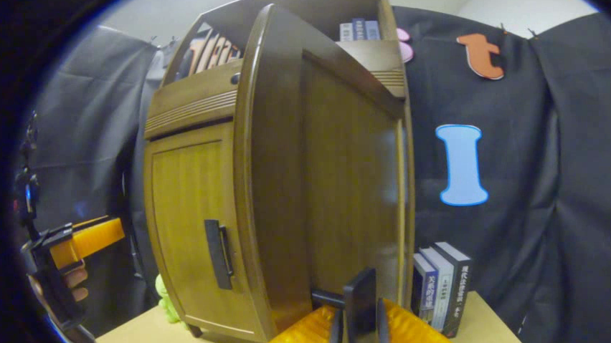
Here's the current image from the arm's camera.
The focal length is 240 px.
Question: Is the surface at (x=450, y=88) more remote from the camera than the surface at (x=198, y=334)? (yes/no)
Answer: yes

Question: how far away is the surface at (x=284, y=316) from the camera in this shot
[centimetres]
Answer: From the viewpoint of this photo, the surface at (x=284, y=316) is 11.3 centimeters away.

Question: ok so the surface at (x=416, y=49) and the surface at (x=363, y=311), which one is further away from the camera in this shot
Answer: Seen from the camera, of the surface at (x=416, y=49) and the surface at (x=363, y=311) the further one is the surface at (x=416, y=49).

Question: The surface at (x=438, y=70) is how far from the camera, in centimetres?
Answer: As far as I can tell, the surface at (x=438, y=70) is 64.1 centimeters from the camera.

